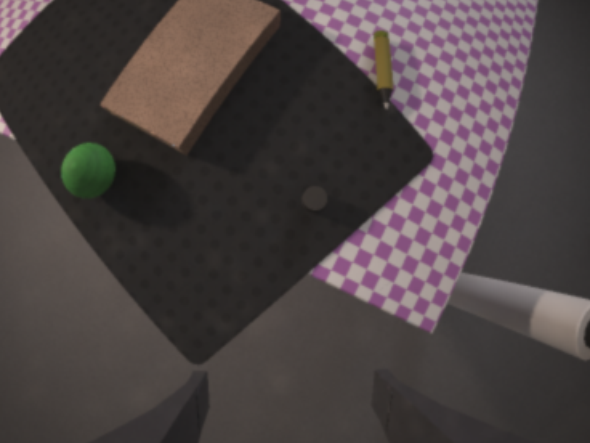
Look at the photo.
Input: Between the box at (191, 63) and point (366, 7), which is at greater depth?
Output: It would be point (366, 7).
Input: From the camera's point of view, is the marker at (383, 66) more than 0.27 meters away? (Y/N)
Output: Y.
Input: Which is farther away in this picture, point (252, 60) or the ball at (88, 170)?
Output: It's point (252, 60).
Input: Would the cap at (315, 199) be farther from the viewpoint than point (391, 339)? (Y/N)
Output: N.
